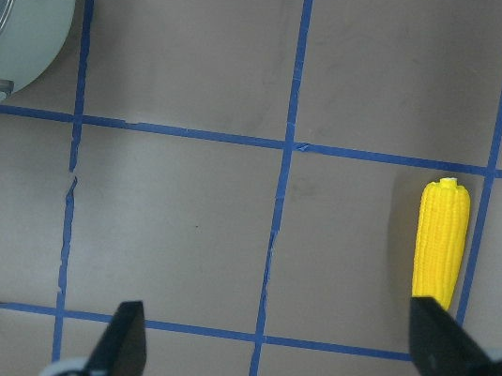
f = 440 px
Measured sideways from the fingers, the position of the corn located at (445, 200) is 7.9 in right.
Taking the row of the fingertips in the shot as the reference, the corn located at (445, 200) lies above it.
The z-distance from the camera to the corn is 18.2 in.
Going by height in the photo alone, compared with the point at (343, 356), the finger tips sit higher.
